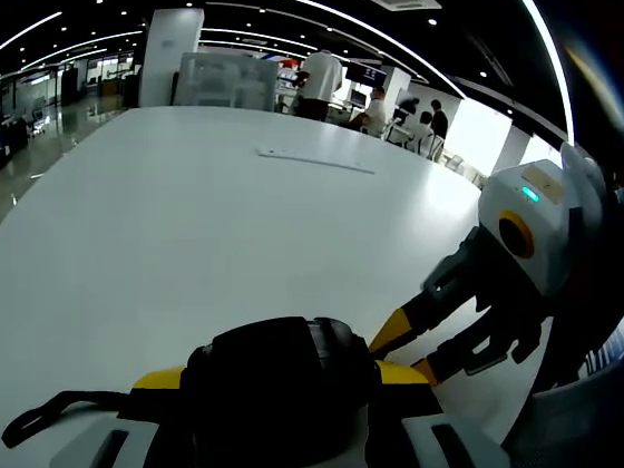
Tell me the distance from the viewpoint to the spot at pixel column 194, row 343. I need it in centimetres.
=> about 14.8 centimetres
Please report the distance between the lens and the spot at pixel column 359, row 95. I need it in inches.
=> about 161.2 inches
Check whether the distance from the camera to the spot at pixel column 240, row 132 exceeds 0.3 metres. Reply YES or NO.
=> YES
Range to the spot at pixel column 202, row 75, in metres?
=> about 0.907 metres
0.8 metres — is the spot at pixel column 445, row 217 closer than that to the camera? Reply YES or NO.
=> YES
